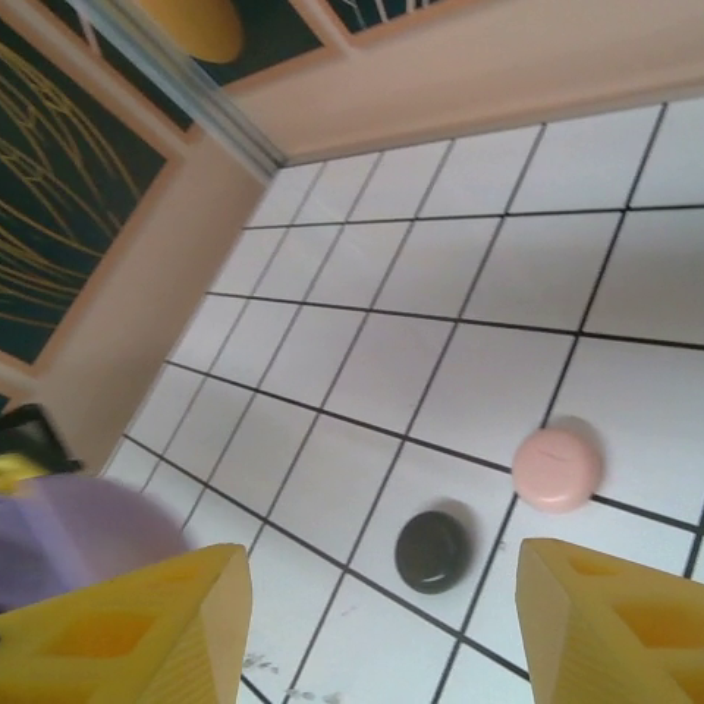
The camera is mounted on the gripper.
> In the picture, is the open lavender case at column 34, row 543 further left or further right than the round pink case at column 558, row 467?
left
> To bring the round black case at column 433, row 550 to the round pink case at column 558, row 467, should the robot move it toward the left or the right side of the image?
right
> Is advancing the gripper 0.082 metres enough to take its fingertips past the round pink case at column 558, row 467? Reply YES or NO.
NO
> Would a robot that picked up the open lavender case at column 34, row 543 and carried it to the round black case at column 433, row 550 need to move it farther from the camera or closer to the camera?
farther
